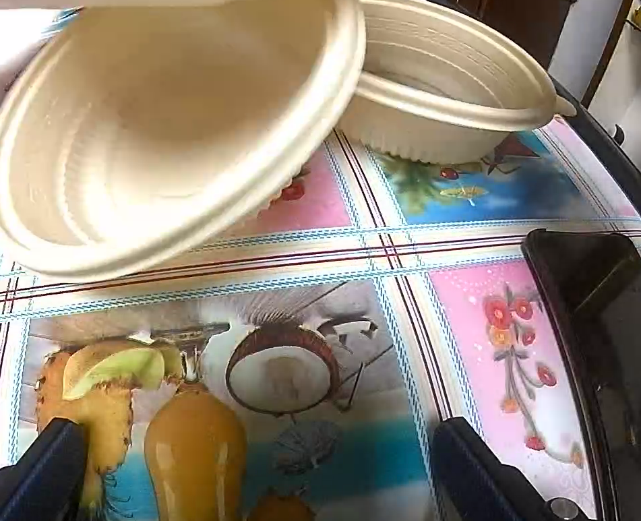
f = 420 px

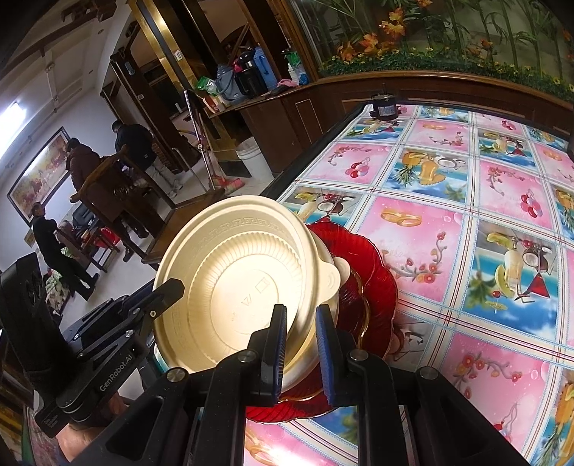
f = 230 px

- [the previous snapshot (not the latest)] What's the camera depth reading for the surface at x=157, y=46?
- The surface at x=157, y=46 appears at a camera distance of 17.1 centimetres.
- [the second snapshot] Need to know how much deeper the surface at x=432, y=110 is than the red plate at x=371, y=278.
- The depth offset of the surface at x=432, y=110 relative to the red plate at x=371, y=278 is 24.7 centimetres.
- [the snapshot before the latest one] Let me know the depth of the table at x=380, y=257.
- Measured from the camera, the table at x=380, y=257 is 15.5 centimetres away.
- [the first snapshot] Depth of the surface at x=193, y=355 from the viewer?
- The photo places the surface at x=193, y=355 at a depth of 12.1 centimetres.
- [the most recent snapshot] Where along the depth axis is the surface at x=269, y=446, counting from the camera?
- The camera is separated from the surface at x=269, y=446 by 13.9 centimetres.
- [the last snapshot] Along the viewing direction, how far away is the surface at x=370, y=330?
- Relative to the camera, the surface at x=370, y=330 sits at a depth of 16.4 centimetres.
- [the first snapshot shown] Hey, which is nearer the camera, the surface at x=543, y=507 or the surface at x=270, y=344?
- Of the two, the surface at x=543, y=507 and the surface at x=270, y=344, the one nearest the camera is the surface at x=543, y=507.
